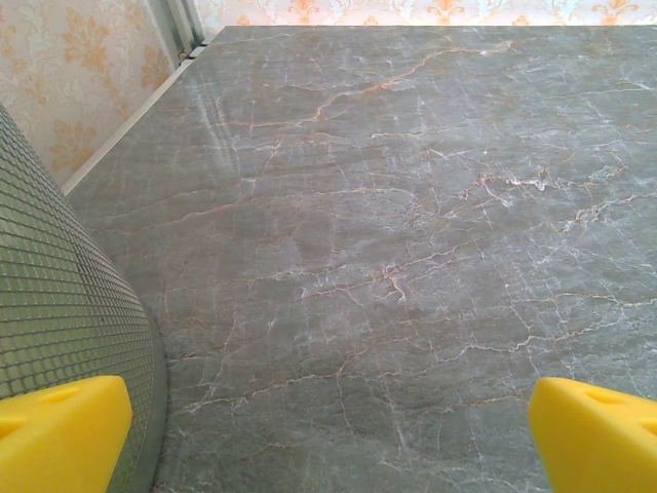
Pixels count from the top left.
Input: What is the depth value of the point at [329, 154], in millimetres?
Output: approximately 271 mm
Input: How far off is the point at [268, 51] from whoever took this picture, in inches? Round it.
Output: approximately 15 in
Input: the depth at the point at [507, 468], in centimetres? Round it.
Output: approximately 14 cm
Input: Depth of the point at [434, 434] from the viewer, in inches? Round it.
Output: approximately 6 in
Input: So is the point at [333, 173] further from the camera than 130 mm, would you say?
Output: yes
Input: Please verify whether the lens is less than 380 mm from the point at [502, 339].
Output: yes
